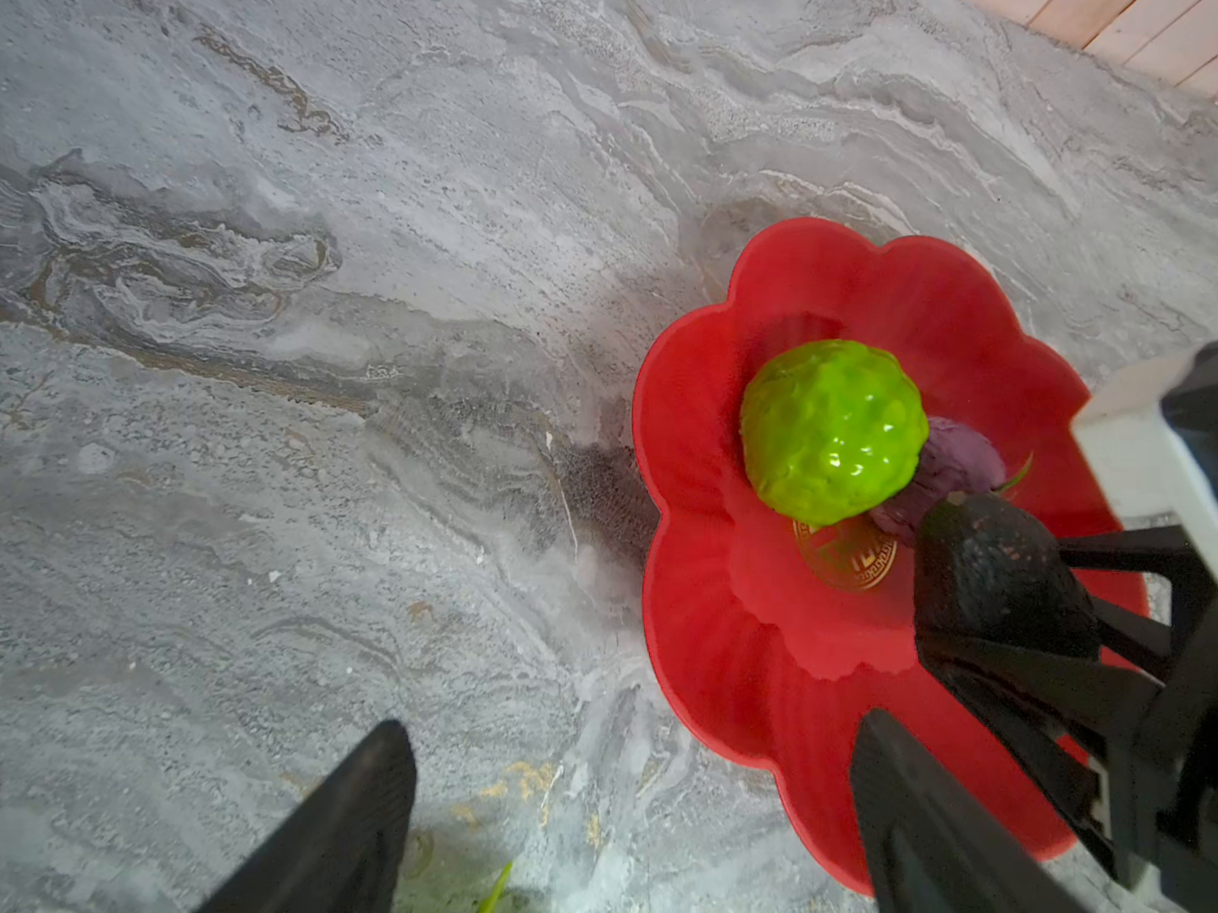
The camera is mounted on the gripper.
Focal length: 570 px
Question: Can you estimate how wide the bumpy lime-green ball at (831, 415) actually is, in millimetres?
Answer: 72

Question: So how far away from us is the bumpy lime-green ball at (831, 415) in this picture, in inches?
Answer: 8.5

